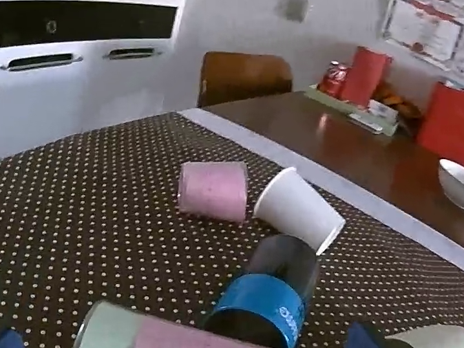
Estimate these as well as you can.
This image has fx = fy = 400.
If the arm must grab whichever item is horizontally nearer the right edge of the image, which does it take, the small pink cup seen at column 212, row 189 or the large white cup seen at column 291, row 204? The large white cup
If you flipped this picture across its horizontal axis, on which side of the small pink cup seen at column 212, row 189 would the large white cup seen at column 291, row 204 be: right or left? Right
